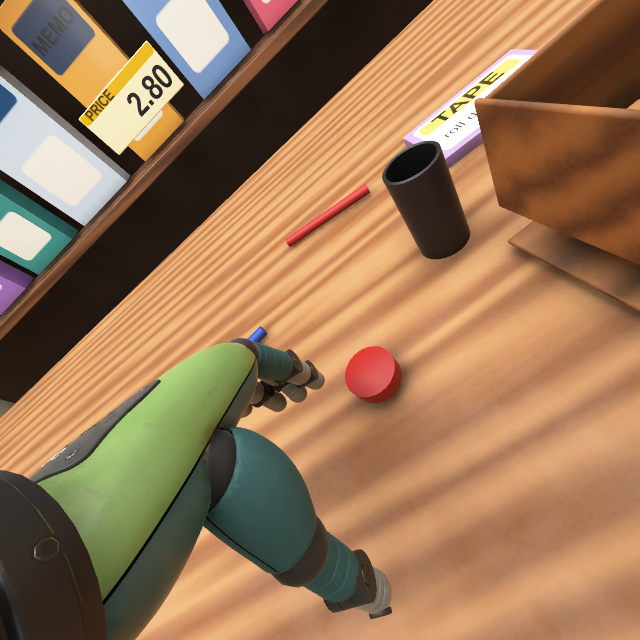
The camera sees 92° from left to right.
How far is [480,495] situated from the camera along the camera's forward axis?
0.181m

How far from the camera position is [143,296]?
78.3 cm

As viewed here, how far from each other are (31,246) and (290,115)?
1.154 m

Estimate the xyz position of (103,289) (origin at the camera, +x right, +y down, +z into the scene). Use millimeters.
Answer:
(-1140, -161, 1617)

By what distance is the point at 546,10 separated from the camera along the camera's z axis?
41.2 cm

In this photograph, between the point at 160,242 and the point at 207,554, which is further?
the point at 160,242

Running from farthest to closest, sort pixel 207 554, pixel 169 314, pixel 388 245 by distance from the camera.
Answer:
pixel 169 314
pixel 388 245
pixel 207 554

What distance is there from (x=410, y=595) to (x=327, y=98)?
172.5cm

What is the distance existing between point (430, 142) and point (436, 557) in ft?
0.935

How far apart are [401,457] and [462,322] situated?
0.374ft

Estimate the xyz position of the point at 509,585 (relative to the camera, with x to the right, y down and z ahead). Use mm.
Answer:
(96, 134, 155)

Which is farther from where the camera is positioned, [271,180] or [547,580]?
[271,180]

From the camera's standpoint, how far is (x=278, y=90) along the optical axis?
135.0cm

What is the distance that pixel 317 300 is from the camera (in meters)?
0.366

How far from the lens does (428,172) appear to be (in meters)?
0.228

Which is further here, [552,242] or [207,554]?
[207,554]

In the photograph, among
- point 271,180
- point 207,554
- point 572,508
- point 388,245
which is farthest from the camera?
point 271,180

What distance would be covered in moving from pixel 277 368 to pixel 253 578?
188 mm

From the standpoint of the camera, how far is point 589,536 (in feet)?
0.488

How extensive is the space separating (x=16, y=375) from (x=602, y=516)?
8.082ft

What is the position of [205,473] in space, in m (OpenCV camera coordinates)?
(-0.030, 0.040, 0.081)

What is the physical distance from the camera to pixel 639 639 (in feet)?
0.415

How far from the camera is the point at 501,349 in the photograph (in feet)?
0.713
